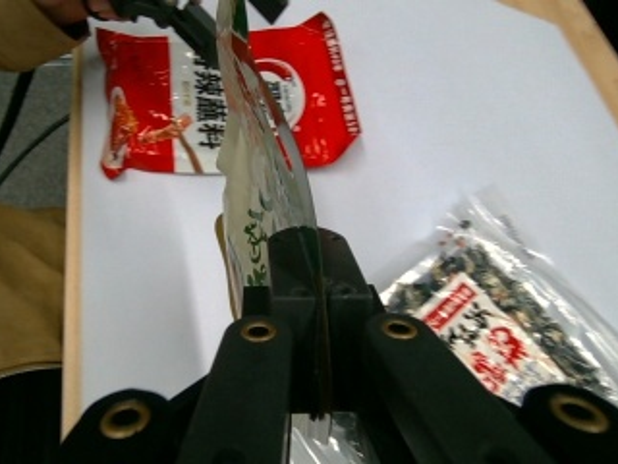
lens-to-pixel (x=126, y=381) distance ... 27 cm
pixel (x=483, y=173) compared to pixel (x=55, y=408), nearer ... pixel (x=55, y=408)
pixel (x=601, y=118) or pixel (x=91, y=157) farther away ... pixel (x=601, y=118)
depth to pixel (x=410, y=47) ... 44 cm
